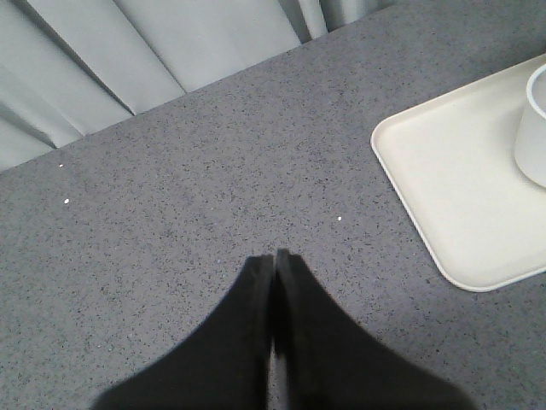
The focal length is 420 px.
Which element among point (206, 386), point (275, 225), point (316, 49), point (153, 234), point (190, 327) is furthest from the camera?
point (316, 49)

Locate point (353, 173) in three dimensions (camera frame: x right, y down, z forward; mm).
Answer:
(91, -14, 476)

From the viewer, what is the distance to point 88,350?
459 millimetres

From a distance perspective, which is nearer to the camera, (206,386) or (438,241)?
(206,386)

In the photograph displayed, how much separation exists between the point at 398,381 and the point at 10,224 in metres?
0.675

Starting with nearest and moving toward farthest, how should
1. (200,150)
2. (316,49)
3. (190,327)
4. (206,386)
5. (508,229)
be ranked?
(206,386)
(508,229)
(190,327)
(200,150)
(316,49)

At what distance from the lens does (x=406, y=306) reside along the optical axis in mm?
383

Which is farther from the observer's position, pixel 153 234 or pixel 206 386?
pixel 153 234

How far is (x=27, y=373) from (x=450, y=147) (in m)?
0.526

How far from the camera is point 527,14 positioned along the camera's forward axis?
0.520 m

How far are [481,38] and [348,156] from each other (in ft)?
0.745

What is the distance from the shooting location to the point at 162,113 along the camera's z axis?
63.7 centimetres

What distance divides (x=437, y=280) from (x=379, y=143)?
167 mm

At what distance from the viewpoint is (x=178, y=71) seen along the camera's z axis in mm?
621

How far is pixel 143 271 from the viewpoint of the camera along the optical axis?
0.493m

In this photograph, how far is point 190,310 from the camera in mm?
447

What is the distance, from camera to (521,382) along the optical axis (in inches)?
12.86

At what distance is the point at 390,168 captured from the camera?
0.461 metres

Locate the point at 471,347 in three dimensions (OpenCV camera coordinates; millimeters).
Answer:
(164, 134, 350)

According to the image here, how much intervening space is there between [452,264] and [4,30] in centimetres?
56.2

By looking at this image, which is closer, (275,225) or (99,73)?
(275,225)

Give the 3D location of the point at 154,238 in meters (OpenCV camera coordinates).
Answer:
(-0.146, 0.065, 0.513)

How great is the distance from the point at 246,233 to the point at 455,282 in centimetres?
22.1
